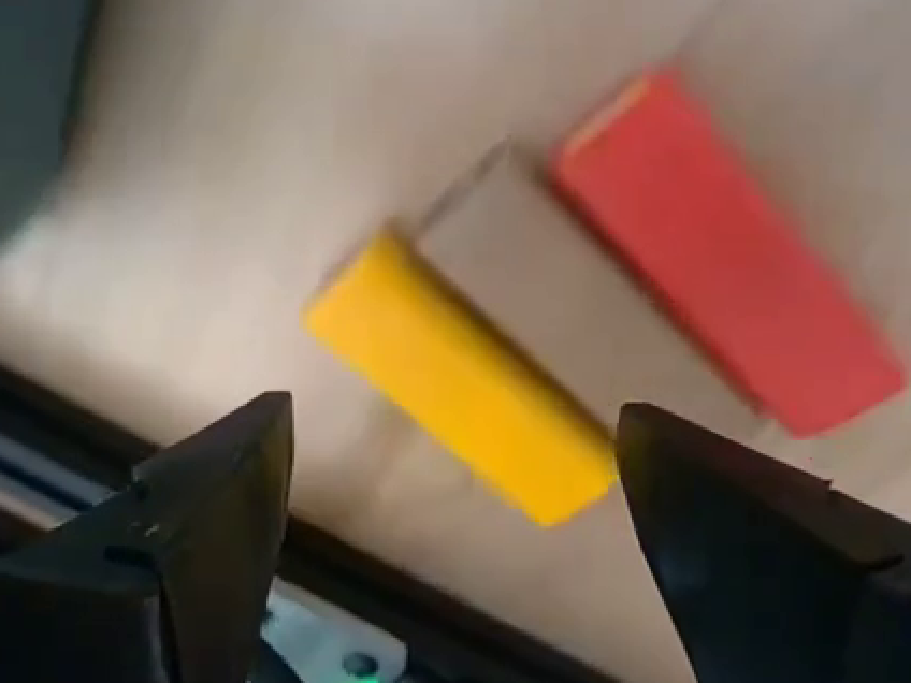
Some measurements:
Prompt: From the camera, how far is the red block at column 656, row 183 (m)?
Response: 0.12m

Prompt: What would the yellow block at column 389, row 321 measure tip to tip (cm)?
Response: 7cm

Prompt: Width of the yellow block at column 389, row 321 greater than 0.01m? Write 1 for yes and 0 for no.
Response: 1

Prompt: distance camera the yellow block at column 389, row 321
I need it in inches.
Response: 6in

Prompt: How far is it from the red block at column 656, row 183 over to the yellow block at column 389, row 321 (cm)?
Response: 6cm

